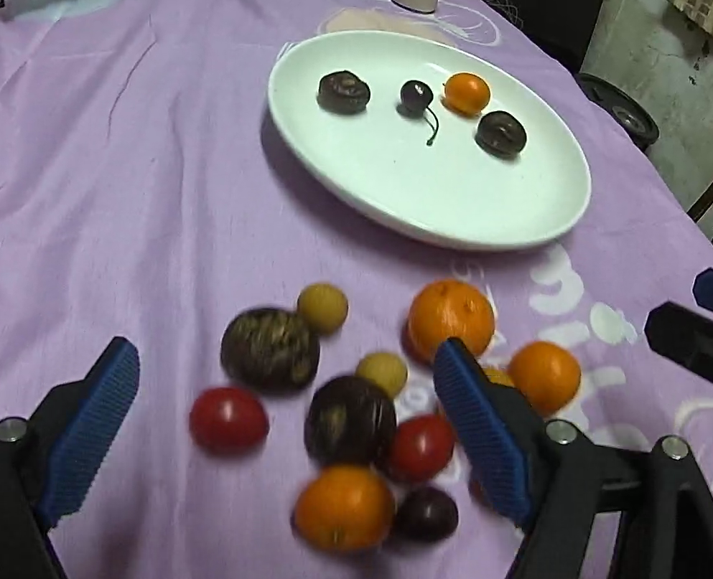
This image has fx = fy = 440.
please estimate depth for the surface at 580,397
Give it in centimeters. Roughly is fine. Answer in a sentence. The distance between the lens and the surface at 580,397 is 23 cm.
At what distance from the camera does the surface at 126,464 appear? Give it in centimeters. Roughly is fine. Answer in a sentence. From the look of it, the surface at 126,464 is 16 cm from the camera.
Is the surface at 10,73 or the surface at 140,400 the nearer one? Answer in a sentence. When the surface at 10,73 and the surface at 140,400 are compared by distance to the camera, the closer is the surface at 140,400.
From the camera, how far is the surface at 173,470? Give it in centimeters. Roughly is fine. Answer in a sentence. From the viewpoint of this photo, the surface at 173,470 is 16 cm away.
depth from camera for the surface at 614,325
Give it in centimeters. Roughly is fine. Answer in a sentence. Measured from the camera, the surface at 614,325 is 27 cm away.
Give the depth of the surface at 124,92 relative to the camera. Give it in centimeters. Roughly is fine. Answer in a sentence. The distance between the lens and the surface at 124,92 is 28 cm.
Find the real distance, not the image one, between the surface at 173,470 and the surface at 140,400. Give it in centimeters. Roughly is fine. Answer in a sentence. The estimated distance from the surface at 140,400 to the surface at 173,470 is 4 cm.
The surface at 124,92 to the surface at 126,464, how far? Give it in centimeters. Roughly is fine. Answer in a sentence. The surface at 124,92 and the surface at 126,464 sit about 27 cm from each other.
